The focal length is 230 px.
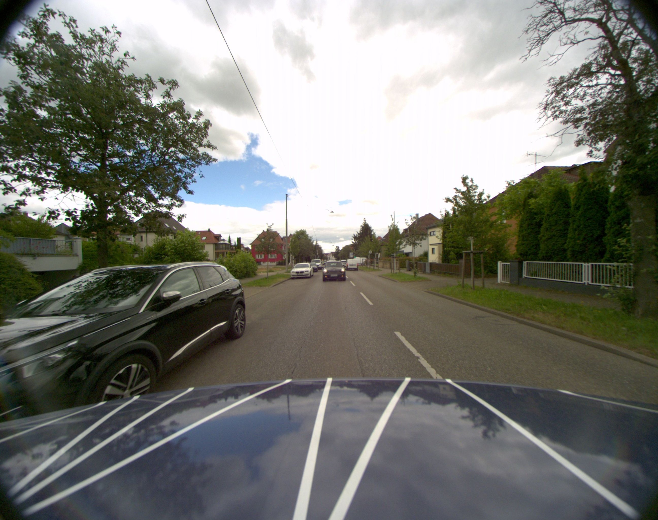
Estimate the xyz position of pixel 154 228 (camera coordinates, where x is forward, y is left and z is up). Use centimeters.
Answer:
(621, 474, 92)

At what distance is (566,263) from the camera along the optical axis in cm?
916

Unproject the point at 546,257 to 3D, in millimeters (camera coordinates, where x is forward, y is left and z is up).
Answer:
(9708, -9092, 204)

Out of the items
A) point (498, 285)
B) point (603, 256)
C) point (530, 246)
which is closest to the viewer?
point (603, 256)

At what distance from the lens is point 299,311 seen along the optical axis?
25.7 feet

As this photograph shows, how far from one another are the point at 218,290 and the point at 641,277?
836cm

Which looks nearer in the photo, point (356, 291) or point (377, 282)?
point (356, 291)

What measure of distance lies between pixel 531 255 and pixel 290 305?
10988 millimetres

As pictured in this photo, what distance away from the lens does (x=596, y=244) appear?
8111 mm

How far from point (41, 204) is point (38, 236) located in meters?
13.3

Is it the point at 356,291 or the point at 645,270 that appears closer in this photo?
the point at 645,270

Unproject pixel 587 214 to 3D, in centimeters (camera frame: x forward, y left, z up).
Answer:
(821, -912, 169)

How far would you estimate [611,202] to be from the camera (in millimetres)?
7533

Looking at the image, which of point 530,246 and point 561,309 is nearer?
point 561,309

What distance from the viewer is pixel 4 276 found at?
647 centimetres

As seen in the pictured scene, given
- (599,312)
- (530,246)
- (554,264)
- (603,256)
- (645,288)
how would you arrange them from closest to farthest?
(645,288), (599,312), (603,256), (554,264), (530,246)

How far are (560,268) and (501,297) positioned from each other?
3242 millimetres

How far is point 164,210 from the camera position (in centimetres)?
590

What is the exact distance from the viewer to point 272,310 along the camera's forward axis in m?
8.19

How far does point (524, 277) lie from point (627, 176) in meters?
7.77

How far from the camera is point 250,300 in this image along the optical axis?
35.5 ft

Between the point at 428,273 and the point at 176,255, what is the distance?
20878 mm

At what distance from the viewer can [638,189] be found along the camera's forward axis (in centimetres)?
460
